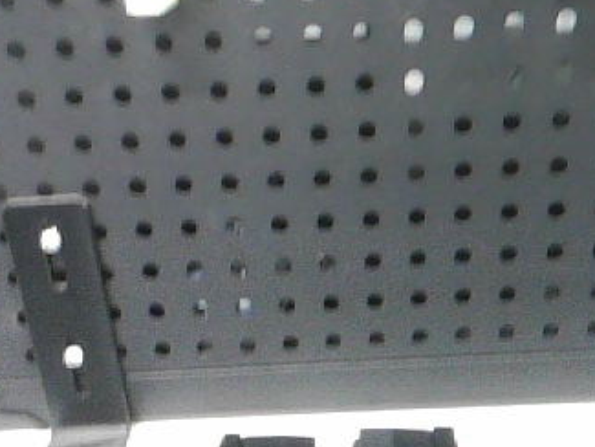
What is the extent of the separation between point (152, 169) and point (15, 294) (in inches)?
2.77

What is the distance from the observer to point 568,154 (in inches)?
11.61

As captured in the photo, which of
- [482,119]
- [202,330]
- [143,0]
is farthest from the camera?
[202,330]

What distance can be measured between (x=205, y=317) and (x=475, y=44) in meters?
0.133

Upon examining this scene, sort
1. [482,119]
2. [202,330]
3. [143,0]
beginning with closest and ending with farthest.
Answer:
[143,0] → [482,119] → [202,330]

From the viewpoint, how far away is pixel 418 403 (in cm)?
33.3

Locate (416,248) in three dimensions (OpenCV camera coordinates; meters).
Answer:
(0.041, 0.009, 0.309)

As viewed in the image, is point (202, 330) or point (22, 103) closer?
point (22, 103)

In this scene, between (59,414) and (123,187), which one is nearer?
(123,187)

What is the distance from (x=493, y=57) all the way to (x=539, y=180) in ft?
0.146

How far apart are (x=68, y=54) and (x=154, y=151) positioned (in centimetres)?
4.0

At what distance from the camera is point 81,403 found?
33.5 cm

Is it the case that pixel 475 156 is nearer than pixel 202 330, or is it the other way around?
pixel 475 156

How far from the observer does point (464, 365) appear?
0.325 meters

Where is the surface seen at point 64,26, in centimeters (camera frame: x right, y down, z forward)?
(-7.2, -6.1, 28.8)

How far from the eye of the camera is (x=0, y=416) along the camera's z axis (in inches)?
13.51

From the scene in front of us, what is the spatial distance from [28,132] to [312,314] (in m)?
0.114

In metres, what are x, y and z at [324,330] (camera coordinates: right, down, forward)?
(0.010, 0.039, 0.323)

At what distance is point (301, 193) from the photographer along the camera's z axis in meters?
0.304

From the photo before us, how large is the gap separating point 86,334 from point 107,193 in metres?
0.054

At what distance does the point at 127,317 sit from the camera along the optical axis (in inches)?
12.83

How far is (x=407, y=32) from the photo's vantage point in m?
0.283

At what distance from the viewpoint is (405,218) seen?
1.002 ft
